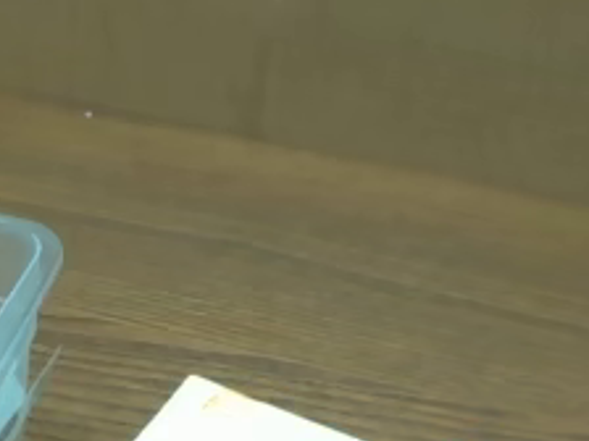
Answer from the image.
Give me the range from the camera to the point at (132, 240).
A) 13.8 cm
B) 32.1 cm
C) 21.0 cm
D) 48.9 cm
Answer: D
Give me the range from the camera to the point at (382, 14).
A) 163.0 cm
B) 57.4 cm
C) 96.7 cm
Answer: B
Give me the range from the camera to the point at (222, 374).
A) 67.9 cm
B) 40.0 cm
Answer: B
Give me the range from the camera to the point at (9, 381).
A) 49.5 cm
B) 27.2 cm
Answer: B
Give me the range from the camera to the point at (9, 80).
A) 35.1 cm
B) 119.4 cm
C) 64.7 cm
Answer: C
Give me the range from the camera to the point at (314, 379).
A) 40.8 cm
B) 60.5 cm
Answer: A
